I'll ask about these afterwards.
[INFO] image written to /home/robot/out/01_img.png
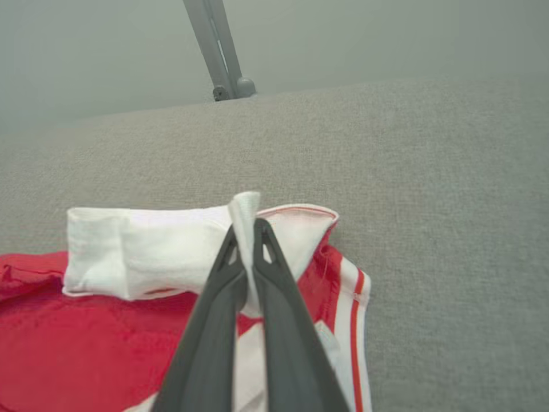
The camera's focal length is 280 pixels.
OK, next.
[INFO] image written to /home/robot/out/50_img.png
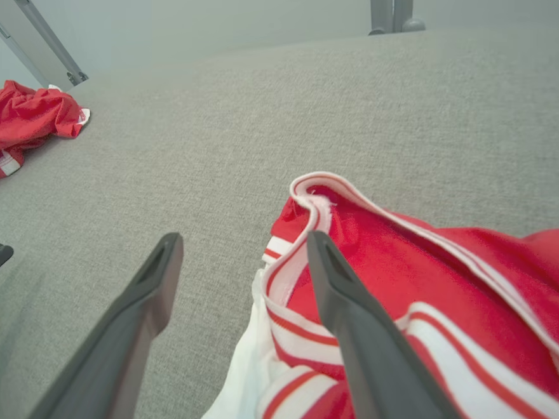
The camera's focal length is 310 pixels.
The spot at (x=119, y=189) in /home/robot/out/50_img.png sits 28.2 cm from the camera.
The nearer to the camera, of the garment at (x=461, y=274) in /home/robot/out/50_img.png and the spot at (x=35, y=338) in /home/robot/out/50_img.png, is the garment at (x=461, y=274) in /home/robot/out/50_img.png.
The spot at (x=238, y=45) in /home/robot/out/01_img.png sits 55.6 cm from the camera.
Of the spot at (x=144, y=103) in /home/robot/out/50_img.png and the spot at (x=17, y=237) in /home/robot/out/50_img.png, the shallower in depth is the spot at (x=17, y=237) in /home/robot/out/50_img.png.
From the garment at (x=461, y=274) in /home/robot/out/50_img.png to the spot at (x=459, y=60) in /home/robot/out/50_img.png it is 19.9 cm.
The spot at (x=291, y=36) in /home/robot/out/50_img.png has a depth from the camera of 65.9 cm.
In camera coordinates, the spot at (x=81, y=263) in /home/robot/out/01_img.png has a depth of 16.8 cm.
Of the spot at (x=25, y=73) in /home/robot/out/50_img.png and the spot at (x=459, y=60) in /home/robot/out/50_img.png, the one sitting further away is the spot at (x=25, y=73) in /home/robot/out/50_img.png.
